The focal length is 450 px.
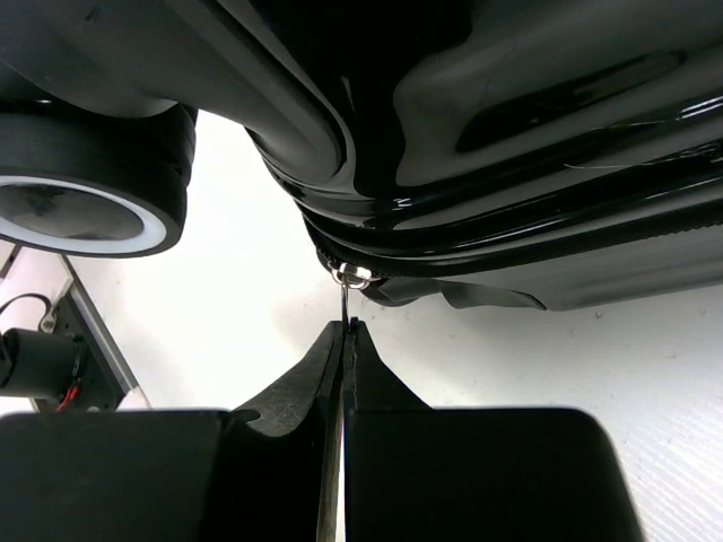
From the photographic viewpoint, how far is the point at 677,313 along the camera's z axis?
0.606 feet

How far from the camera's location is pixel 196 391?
34.1 centimetres

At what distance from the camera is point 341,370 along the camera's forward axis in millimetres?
103

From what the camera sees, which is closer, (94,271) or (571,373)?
(571,373)

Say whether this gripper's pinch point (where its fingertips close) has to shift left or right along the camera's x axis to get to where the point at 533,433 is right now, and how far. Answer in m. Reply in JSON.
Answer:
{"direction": "right", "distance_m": 0.018}

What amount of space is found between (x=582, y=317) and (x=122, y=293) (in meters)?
0.418

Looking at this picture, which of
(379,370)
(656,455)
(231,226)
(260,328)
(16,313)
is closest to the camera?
(379,370)

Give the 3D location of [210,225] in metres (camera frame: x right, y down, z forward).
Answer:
(-0.134, -0.043, 0.390)

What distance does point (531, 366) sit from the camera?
21.2 centimetres

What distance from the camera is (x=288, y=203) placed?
340mm

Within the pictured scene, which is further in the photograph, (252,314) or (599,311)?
(252,314)

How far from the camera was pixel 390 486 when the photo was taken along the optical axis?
30 millimetres

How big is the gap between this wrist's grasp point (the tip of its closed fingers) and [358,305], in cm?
12.8

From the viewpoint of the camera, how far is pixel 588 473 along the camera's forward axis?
0.030m

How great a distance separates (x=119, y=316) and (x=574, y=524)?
48.1 centimetres

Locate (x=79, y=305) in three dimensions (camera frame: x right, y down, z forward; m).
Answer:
(-0.313, 0.034, 0.488)

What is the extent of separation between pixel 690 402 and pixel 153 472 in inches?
8.15

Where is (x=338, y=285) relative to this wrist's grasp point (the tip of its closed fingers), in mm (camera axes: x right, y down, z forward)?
(-11, -12, 141)

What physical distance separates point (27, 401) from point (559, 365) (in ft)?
1.820

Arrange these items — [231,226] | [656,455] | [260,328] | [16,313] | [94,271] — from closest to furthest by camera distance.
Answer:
1. [656,455]
2. [260,328]
3. [231,226]
4. [94,271]
5. [16,313]

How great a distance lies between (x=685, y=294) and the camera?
7.23 inches

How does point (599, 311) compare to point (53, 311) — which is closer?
point (599, 311)

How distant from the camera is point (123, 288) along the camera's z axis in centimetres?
44.7

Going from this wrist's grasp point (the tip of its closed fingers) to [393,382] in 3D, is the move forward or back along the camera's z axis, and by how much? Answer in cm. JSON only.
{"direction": "back", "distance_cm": 5.7}

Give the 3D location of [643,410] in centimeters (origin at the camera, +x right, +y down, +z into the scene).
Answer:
(11.5, 5.6, 18.2)

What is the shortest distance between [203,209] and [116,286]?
0.458 ft
